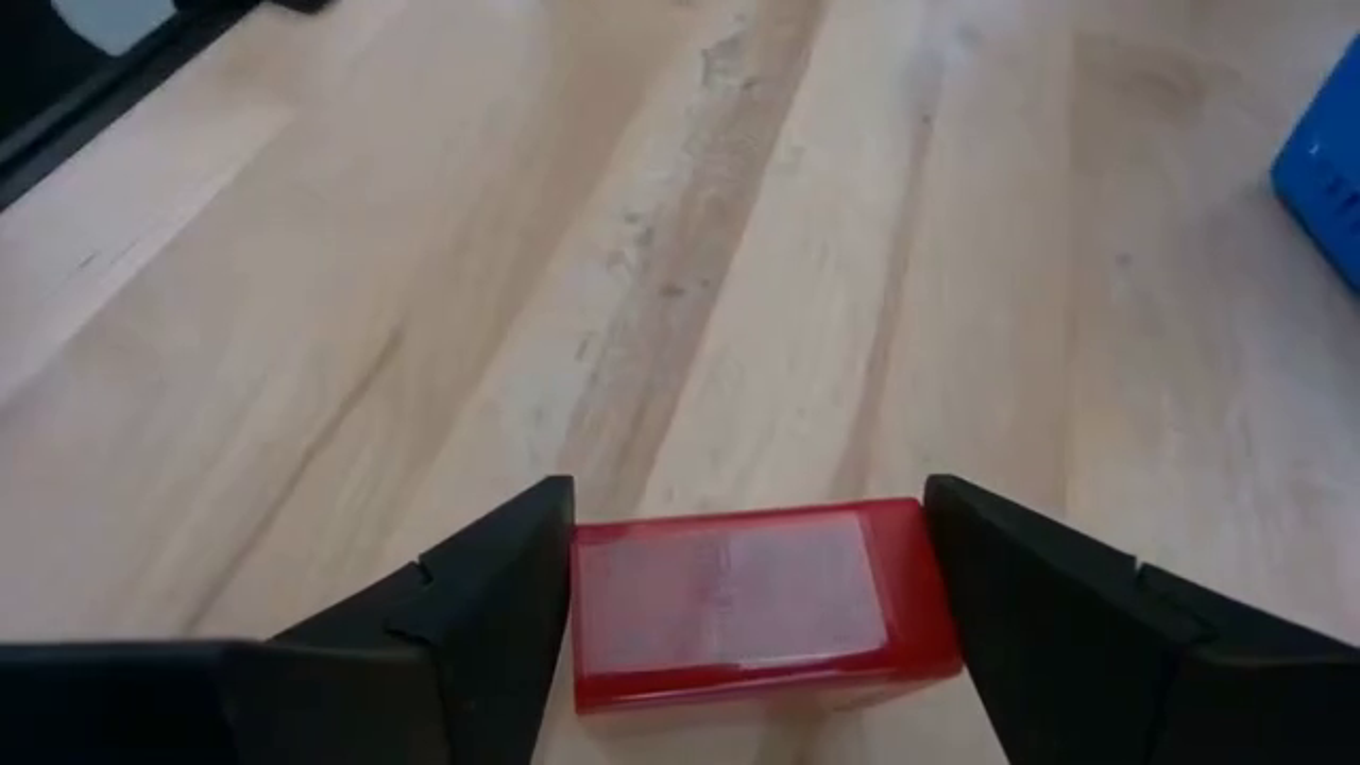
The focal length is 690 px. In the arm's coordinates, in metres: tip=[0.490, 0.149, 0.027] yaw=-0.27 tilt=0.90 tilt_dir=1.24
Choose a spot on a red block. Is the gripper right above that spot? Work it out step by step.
Red block: pixel (755, 606)
Spot straight below the gripper: (750, 503)
Error right in the image: about -0.001 m
Error up in the image: about -0.018 m
Image right, in the arm's axes = (cos(yaw), sin(yaw)) = (cos(-0.27), sin(-0.27)) = (0.964, -0.267)
Image up, in the arm's axes = (-sin(yaw), cos(yaw)) = (0.267, 0.964)
Move = error right * image right + error up * image up = -0.001 * (0.964, -0.267) + (-0.018) * (0.267, 0.964) = (-0.006, -0.017) m
Goal = tip + move = (0.490, 0.149) + (-0.006, -0.017) = (0.484, 0.132) m
Length of the move = sqrt((-0.006)^2 + (-0.017)^2) = 0.018 m
Lined up (within 0.02 m)? 0.018 < 0.02, so yes
